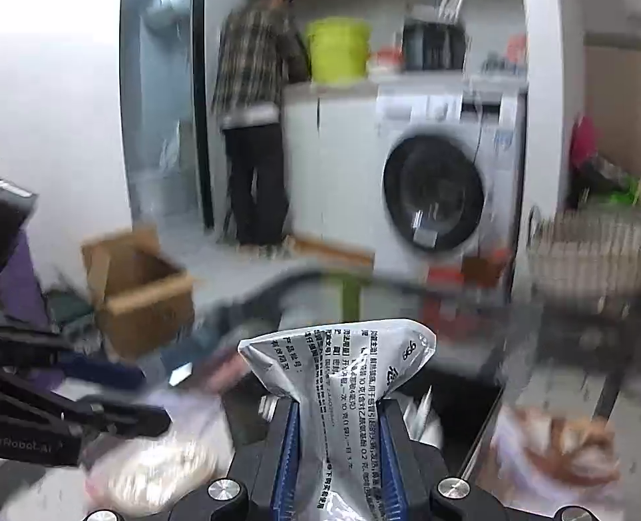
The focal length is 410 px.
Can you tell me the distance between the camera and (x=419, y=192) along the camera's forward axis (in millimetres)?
1560

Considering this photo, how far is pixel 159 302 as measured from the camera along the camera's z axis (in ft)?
4.07

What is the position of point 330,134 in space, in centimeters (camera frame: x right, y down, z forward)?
(4.4, -60.1, 189.0)

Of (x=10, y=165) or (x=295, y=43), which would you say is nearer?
(x=10, y=165)

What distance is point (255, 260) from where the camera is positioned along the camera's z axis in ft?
6.99

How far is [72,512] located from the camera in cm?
23.4

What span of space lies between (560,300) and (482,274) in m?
0.34

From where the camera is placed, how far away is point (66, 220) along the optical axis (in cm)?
131.6

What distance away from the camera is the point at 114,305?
44.24 inches

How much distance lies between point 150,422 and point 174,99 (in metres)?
3.22

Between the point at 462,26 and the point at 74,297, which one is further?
the point at 462,26

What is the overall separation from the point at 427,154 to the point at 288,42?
0.98 meters

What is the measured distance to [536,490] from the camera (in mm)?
243

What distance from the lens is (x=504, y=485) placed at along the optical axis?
0.25 m

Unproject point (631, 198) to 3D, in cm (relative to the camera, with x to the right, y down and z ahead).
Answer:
(113.9, -27.0, 118.2)

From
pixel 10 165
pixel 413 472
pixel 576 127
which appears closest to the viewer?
pixel 413 472

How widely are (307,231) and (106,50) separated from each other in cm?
136.0

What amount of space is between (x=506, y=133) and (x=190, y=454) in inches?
52.67

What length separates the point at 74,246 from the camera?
1.35 meters

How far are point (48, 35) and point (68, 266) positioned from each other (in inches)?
35.14

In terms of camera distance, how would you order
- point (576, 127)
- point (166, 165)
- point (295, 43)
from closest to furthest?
point (576, 127), point (295, 43), point (166, 165)

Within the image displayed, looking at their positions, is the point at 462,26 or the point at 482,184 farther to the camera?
the point at 462,26

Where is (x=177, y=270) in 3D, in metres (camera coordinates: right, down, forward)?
(-0.490, 0.027, 1.344)
